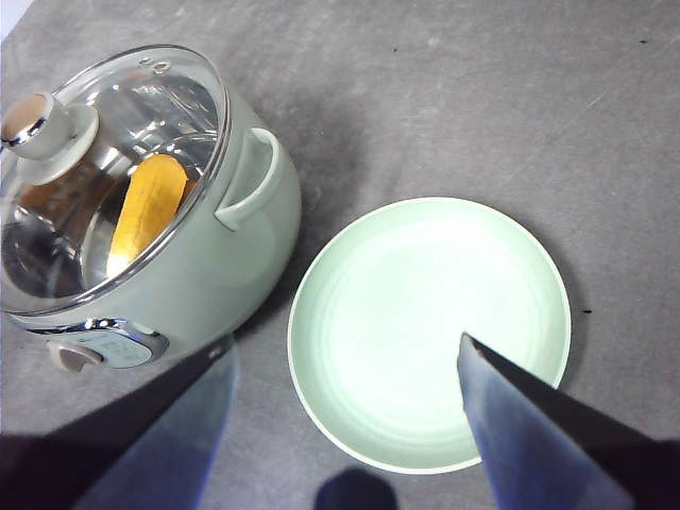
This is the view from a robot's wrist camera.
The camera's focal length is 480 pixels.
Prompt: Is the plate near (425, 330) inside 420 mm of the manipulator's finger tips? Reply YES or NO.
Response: YES

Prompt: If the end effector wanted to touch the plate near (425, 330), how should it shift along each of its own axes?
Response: 57 mm to the right / 107 mm down / 190 mm forward

